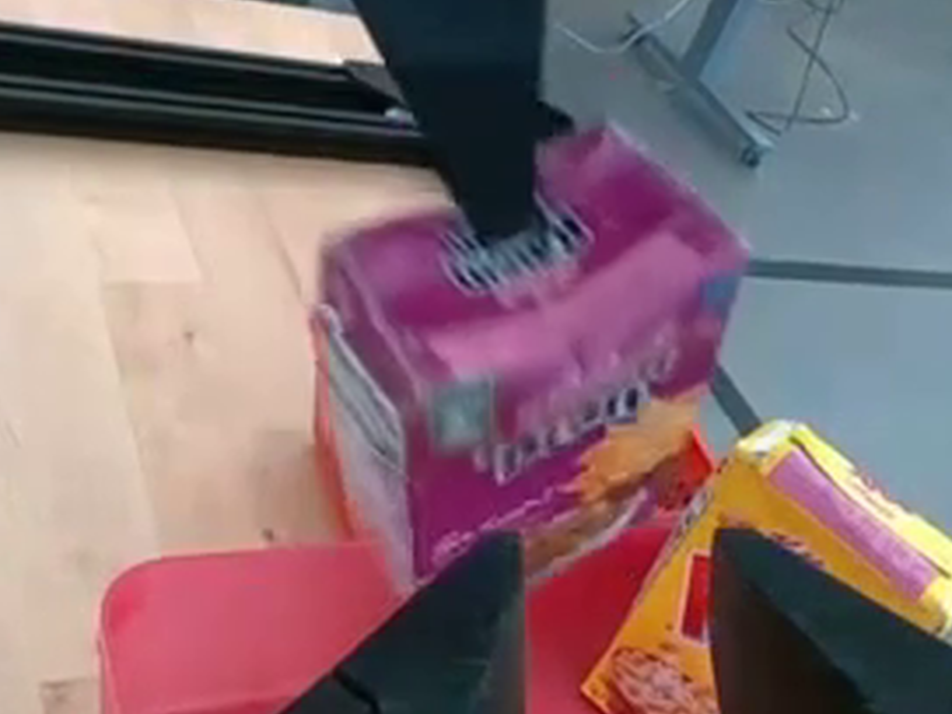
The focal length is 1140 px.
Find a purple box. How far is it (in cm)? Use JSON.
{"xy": [516, 358], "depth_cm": 20.0}
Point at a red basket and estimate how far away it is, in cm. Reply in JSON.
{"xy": [229, 624], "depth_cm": 33.9}
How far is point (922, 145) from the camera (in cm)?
344.2
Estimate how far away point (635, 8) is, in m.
3.430
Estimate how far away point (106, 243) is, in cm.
51.0
